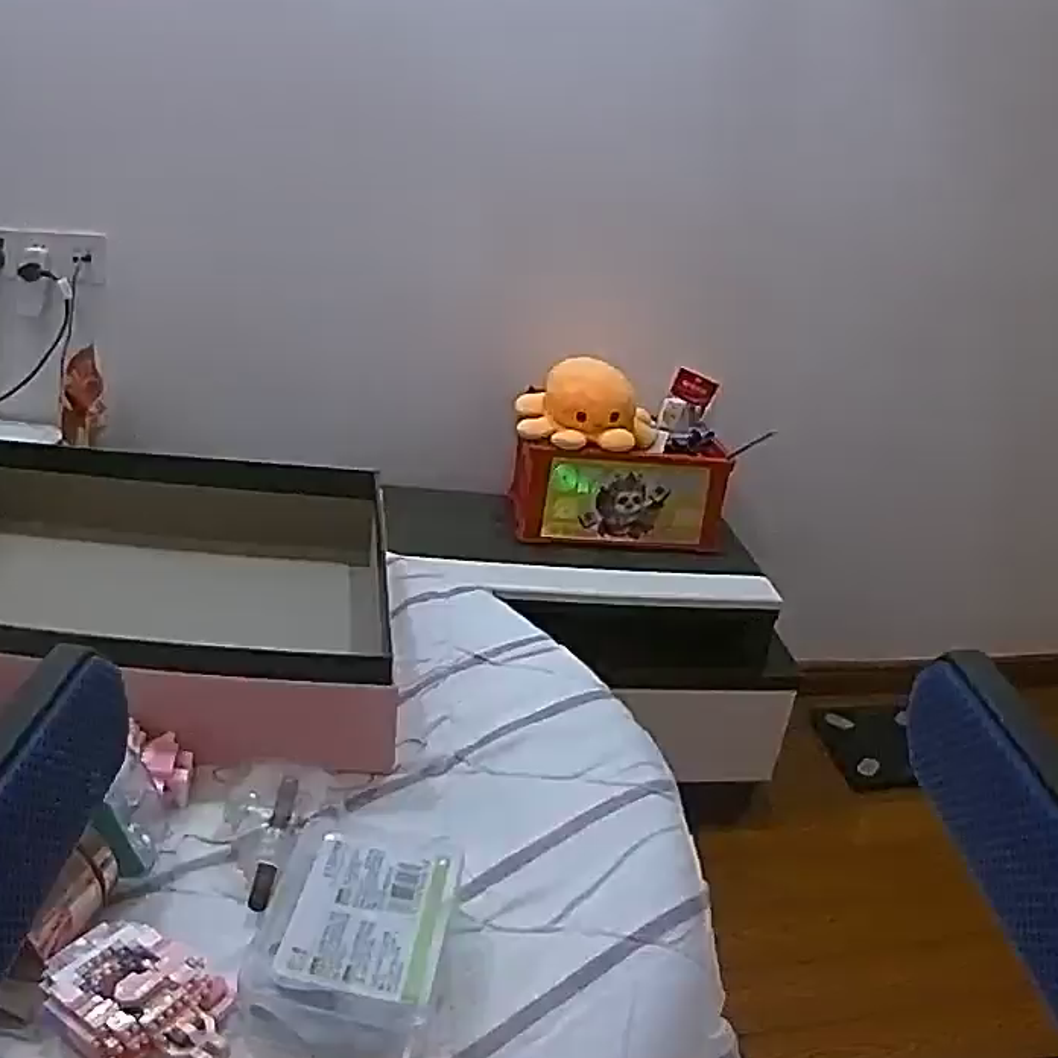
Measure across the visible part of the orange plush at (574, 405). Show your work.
Physical size ~ 18.4 cm
Opposite edges: (516, 405), (636, 405)
Size in the image = 636 - 516 = 120 px
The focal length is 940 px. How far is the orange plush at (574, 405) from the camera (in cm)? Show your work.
Depth = focal length * physical size / size in the image = 940 * 18.4 / 120 = 144.1 cm
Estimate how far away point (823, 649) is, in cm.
175.6
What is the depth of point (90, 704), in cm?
9.6
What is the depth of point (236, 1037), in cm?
22.9
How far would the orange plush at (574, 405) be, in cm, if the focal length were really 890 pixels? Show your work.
Depth = focal length * physical size / size in the image = 890 * 18.4 / 120 = 136.5 cm
